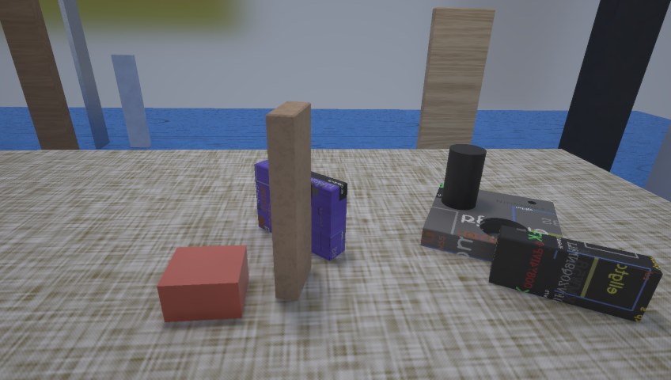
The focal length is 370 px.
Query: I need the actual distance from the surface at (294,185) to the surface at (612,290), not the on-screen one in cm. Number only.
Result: 19
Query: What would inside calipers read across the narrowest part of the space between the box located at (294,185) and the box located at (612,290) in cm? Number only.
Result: 11
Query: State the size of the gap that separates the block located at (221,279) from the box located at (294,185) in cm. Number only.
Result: 2
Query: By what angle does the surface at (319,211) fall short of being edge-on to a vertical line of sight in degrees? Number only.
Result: 0
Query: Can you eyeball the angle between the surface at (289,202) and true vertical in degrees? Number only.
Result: 0
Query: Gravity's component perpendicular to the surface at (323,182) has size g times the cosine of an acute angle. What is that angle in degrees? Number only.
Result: 1
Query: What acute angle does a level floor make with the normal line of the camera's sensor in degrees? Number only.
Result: 24
